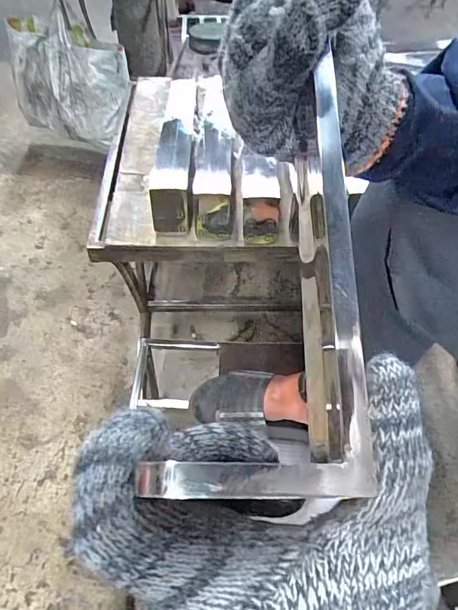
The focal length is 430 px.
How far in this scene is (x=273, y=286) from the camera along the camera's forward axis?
1259 mm

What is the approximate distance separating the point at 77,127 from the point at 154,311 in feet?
2.332

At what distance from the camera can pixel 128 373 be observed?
1107 mm

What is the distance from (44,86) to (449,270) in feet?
4.551

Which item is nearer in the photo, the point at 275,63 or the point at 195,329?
the point at 275,63

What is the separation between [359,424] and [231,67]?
0.616ft

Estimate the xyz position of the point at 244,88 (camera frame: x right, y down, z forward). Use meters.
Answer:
(0.008, -0.106, 0.209)

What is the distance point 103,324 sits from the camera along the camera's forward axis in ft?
3.883

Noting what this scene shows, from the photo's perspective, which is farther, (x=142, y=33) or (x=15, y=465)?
(x=142, y=33)

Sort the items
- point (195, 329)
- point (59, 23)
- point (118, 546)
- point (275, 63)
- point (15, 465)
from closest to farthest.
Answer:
point (118, 546) → point (275, 63) → point (15, 465) → point (195, 329) → point (59, 23)

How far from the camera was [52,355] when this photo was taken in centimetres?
112.3

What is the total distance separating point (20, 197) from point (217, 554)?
1617 mm

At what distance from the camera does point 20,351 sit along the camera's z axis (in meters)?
1.129

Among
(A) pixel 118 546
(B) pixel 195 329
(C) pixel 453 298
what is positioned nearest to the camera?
(A) pixel 118 546

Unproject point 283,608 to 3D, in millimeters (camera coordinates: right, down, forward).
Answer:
(17, 91, 132)

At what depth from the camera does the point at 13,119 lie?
5.640 ft

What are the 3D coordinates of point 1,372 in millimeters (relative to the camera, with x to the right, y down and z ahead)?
(-566, 167, 1092)

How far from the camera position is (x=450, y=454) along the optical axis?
100.6cm

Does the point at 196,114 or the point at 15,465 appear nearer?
the point at 196,114

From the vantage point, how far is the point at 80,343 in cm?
115.2

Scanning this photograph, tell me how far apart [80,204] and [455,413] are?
128.8cm

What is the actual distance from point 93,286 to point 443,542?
107.0 cm

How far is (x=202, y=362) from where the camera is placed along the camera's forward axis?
1.095 m
